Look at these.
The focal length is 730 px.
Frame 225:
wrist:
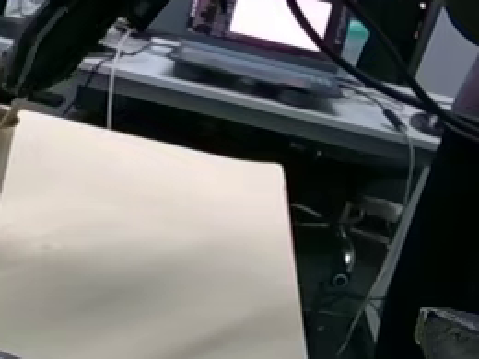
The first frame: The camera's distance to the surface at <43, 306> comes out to 0.390 metres.
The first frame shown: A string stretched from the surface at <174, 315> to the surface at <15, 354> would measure 0.113 metres.
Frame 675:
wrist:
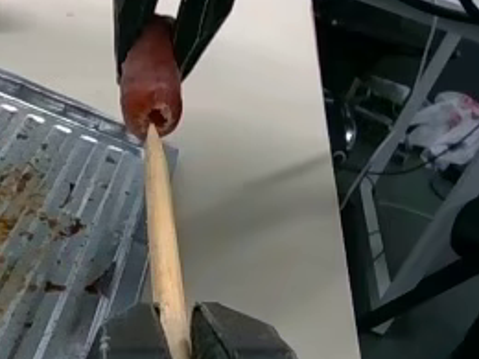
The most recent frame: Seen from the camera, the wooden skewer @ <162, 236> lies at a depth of 0.142 metres.
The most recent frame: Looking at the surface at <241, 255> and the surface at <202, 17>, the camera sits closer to the surface at <202, 17>.
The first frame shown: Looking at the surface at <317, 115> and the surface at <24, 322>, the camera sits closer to the surface at <24, 322>.
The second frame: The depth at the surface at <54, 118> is 0.319 metres.
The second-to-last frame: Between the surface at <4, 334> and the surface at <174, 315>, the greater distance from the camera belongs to the surface at <174, 315>.
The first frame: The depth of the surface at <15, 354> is 0.336 metres.
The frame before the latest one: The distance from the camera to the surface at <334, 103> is 1.521 metres.
